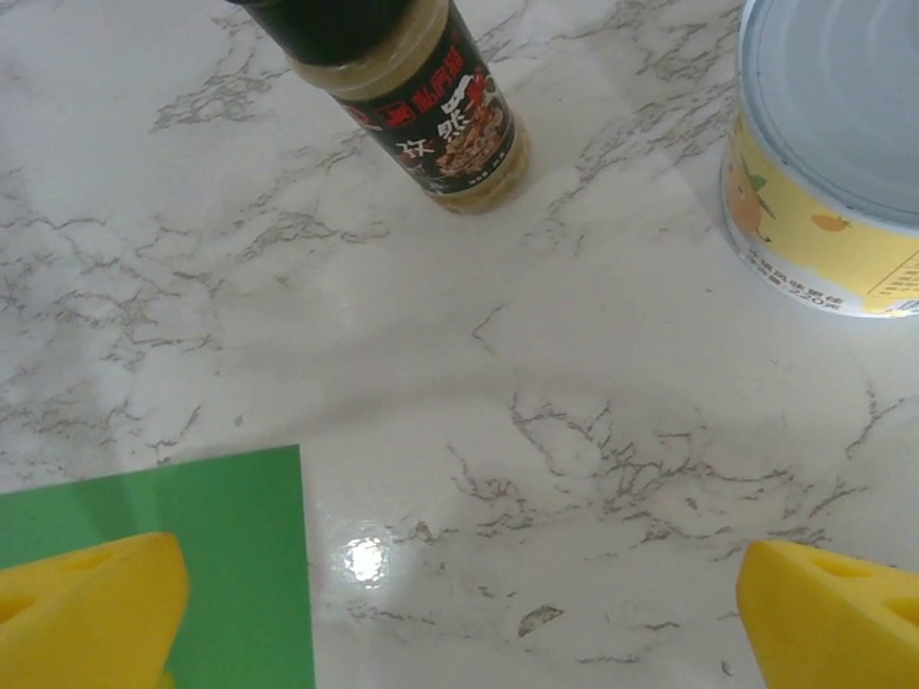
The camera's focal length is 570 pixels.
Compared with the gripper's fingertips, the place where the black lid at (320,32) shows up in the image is higher.
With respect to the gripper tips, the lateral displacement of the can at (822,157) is 63 millimeters right.
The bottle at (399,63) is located 103 millimeters from the end effector's fingertips.
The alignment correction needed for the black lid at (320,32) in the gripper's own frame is 28 millimeters left and 82 millimeters up.
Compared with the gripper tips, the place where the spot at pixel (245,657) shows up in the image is lower.
